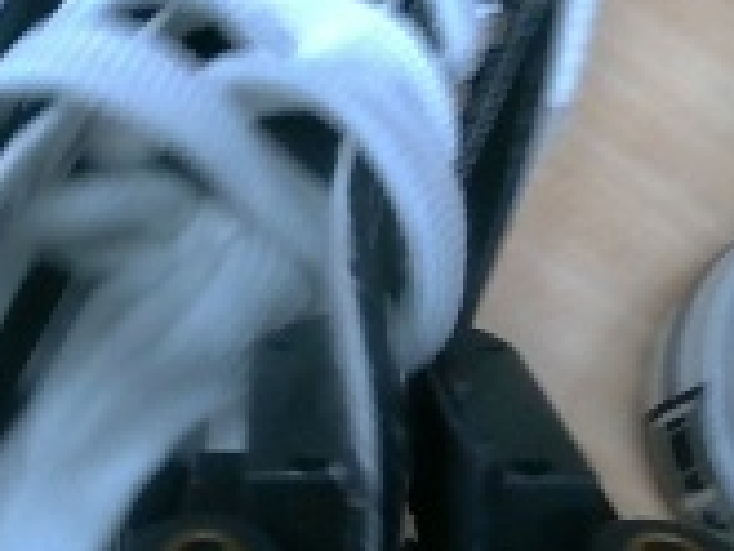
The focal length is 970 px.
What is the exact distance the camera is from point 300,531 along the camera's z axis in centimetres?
7.6

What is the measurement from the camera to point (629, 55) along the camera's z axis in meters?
0.190

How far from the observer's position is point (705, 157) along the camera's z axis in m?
0.185

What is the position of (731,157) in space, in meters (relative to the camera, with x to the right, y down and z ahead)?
(0.066, -0.021, 0.186)

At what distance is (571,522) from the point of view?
0.076m

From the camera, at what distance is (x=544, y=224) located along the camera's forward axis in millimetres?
174

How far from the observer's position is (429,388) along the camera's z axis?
0.094m

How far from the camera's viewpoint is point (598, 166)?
180 millimetres

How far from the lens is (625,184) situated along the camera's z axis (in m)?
0.180

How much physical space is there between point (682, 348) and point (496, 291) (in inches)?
1.24

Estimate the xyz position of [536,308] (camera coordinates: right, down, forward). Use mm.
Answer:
(28, 6, 167)

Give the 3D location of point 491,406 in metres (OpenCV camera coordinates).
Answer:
(0.011, 0.012, 0.089)

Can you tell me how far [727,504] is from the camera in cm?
13.9
